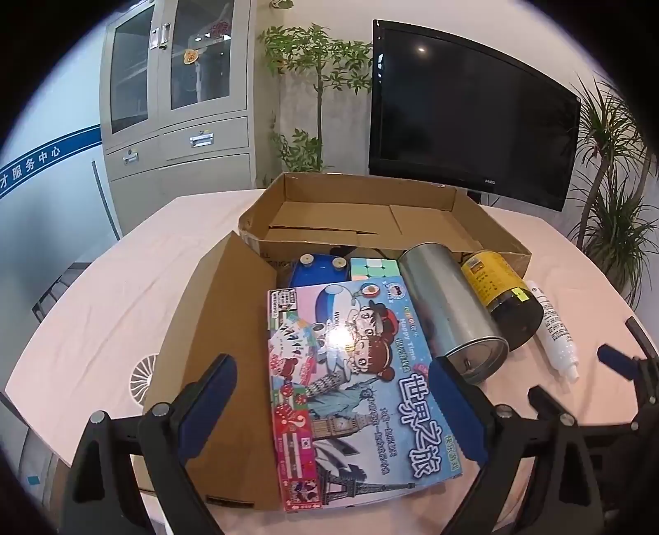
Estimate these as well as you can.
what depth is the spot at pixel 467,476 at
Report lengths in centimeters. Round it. 15 cm
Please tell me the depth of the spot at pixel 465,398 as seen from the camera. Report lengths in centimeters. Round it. 8 cm
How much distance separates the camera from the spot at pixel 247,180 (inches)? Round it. 35 in
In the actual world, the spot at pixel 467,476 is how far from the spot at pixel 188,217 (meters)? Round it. 0.75 m
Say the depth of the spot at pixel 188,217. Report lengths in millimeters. 583 mm
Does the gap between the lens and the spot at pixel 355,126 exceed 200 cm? no
